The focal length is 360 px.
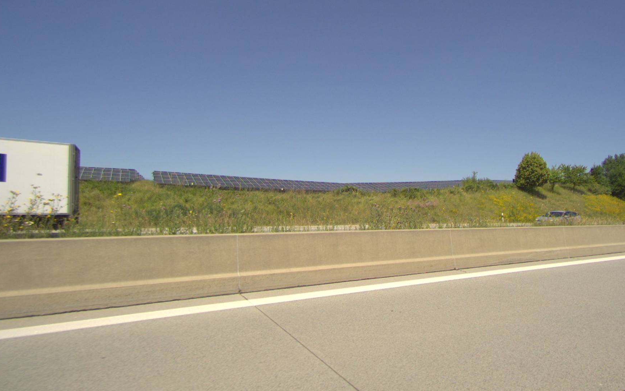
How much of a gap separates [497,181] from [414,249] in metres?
58.8

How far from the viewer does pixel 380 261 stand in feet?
23.3

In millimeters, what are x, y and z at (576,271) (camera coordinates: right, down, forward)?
(5921, 1646, 7687)

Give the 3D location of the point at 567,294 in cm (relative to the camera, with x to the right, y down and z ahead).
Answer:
(425, 158, 571)

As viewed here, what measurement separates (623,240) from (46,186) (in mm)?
22796

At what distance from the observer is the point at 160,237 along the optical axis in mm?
5349

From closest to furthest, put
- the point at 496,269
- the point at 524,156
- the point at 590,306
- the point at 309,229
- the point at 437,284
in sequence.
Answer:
the point at 590,306, the point at 437,284, the point at 309,229, the point at 496,269, the point at 524,156

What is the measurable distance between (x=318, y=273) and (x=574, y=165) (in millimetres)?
81048

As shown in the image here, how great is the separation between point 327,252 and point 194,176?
50517mm

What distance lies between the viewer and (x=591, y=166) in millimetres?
75027

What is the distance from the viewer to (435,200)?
43245 mm

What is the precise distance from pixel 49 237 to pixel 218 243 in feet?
7.17

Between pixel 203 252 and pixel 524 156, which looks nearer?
pixel 203 252

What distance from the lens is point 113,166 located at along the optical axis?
1657cm

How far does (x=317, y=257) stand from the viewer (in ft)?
21.5

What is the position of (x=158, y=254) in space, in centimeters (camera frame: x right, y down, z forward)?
(-225, 83, 530)

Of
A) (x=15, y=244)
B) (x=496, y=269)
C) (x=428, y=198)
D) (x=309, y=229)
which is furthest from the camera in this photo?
(x=428, y=198)

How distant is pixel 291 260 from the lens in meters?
6.27

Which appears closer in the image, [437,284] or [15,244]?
[15,244]

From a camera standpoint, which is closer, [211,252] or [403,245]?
[211,252]

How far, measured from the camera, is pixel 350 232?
695cm

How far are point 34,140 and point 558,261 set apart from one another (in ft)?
63.7

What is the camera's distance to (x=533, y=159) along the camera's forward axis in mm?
58702
